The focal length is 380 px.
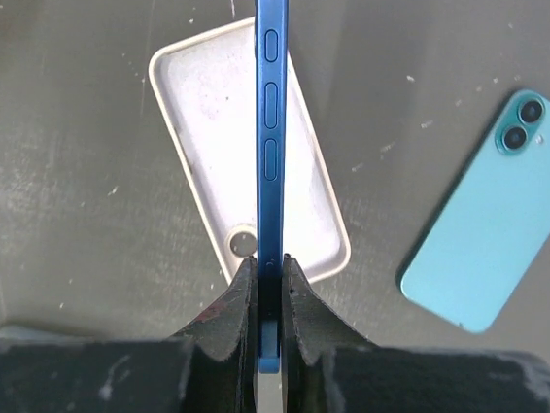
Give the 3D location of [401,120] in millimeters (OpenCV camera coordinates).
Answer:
(77, -52, 230)

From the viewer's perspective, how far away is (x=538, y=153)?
23.2 centimetres

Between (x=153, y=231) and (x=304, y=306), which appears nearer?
(x=304, y=306)

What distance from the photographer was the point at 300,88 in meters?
0.223

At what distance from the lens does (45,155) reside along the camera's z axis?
219 millimetres

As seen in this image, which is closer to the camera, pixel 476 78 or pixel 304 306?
pixel 304 306

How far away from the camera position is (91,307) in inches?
9.11

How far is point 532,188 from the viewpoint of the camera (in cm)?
23.5

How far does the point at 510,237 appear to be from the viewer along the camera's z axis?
0.781ft

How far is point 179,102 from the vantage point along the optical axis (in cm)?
21.8

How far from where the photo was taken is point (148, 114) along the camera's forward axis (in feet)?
0.722

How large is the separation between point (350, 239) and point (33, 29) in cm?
21.6

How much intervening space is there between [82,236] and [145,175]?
53 millimetres

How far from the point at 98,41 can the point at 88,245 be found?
11.7 centimetres

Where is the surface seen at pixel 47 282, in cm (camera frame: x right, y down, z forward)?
(-13.7, 4.5, 22.8)

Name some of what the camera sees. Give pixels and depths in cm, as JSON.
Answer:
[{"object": "white open shell", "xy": [205, 123], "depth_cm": 22.0}, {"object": "slim blue-edged phone", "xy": [271, 104], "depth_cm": 9.8}, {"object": "teal-backed phone", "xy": [497, 240], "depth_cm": 23.8}]

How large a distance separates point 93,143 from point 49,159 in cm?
2.7
